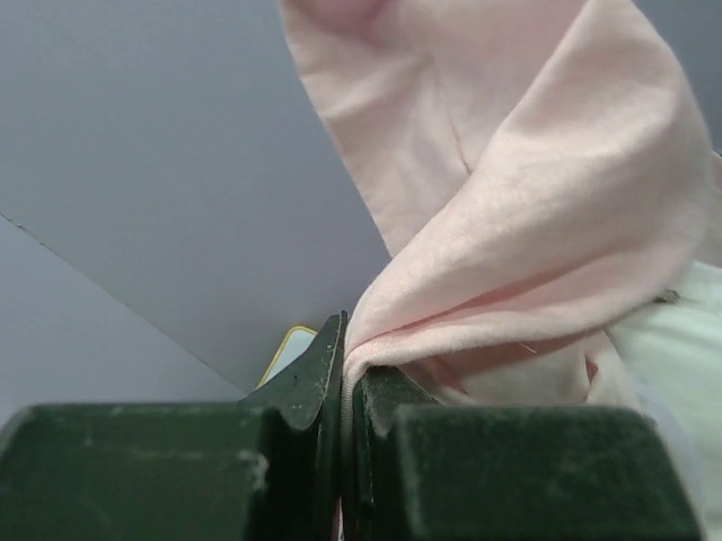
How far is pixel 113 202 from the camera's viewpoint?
0.556m

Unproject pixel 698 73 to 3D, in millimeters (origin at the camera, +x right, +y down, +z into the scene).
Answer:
(501, -289, 633)

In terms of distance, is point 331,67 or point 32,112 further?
point 32,112

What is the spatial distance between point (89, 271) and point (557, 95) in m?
0.629

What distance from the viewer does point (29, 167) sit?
20.09 inches

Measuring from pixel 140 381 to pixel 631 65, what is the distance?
0.638 meters

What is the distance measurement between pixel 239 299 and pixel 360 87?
551 millimetres

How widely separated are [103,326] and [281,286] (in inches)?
9.93

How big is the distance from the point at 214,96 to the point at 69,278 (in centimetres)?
30.8

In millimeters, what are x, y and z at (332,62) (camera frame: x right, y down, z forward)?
(-8, -86, 180)

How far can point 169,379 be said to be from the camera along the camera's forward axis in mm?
661

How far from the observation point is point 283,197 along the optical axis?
0.609 m

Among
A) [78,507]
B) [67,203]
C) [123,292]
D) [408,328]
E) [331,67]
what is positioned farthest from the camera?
[123,292]

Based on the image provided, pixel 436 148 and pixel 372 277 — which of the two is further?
pixel 372 277

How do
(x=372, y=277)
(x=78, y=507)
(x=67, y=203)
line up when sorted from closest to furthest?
1. (x=78, y=507)
2. (x=67, y=203)
3. (x=372, y=277)

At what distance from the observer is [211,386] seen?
29.39 inches

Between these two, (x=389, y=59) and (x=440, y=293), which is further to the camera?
(x=389, y=59)

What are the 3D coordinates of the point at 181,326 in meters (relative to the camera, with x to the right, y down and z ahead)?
(-0.269, 0.083, 0.692)

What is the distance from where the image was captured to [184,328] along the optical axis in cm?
69.6

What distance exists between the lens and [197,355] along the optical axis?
0.734 m

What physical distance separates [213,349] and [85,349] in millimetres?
217

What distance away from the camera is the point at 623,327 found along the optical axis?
16.8 centimetres

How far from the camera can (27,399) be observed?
0.453 meters
